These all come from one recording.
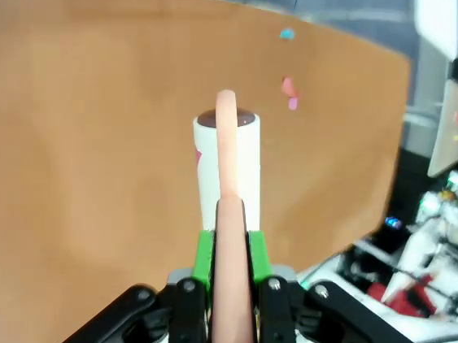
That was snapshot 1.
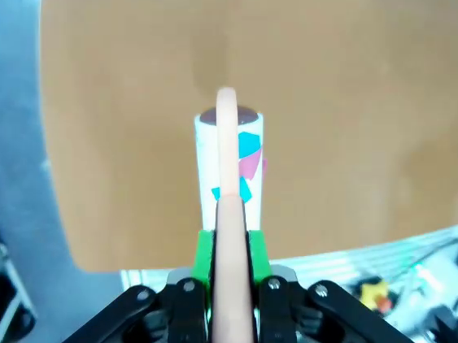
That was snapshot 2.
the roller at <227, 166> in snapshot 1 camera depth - 15.6 centimetres
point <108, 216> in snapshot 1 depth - 37.1 centimetres
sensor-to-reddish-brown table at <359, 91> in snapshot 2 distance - 46.5 centimetres
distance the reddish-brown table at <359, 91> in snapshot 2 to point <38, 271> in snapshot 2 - 182.9 centimetres
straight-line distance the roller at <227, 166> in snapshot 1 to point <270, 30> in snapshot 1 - 35.5 centimetres
